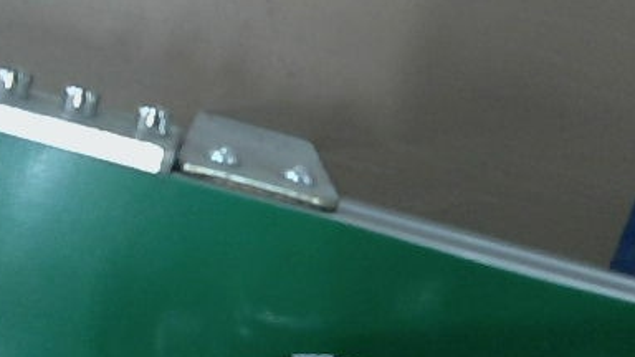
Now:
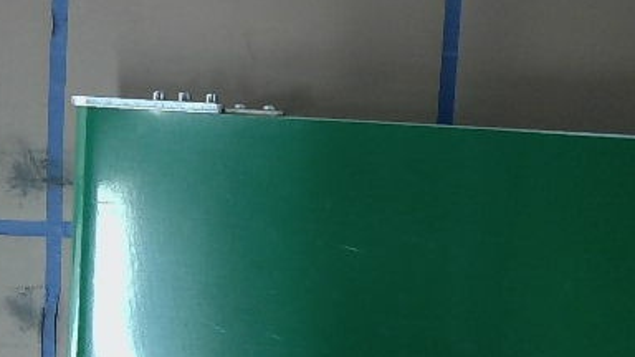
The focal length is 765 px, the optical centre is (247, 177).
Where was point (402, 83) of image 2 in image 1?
[576, 141]
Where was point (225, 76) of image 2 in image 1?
[202, 41]
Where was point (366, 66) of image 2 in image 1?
[510, 88]
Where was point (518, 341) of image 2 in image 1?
out of view
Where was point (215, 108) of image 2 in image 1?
[156, 158]
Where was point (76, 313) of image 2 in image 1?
out of view
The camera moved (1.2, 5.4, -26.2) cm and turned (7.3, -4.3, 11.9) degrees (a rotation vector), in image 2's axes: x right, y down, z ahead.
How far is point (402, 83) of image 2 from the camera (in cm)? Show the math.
Same point in image 1: (576, 141)
Lens distortion: small
With the camera's turn undone = (576, 141) rotated by (-7.3, 4.3, -11.9) degrees = (640, 163)
Disparity in x = 640 − 402 = 238 px
Pixels from centre = 640 − 247 = 393 px
Depth = (focal length × move right − pixels from centre × move ahead) / disparity = (765 × 1.2 − 393 × (-26.2)) / 238 = (918 − (-10296.6)) / 238 = 11214.6 / 238 = 47.1 cm
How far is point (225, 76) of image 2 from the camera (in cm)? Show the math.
Same point in image 1: (202, 41)
Lens distortion: small
With the camera's turn undone = (202, 41) rotated by (-7.3, 4.3, -11.9) degrees = (243, 145)
Disparity in y = 145 − 76 = 69 px
Pixels from centre = 145 − 177 = -32 px
Depth = (focal length × move down − pixels from centre × move ahead) / disparity = (765 × 5.4 − (-32) × (-26.2)) / 69 = (4131 − 838.4) / 69 = 3292.6 / 69 = 47.7 cm
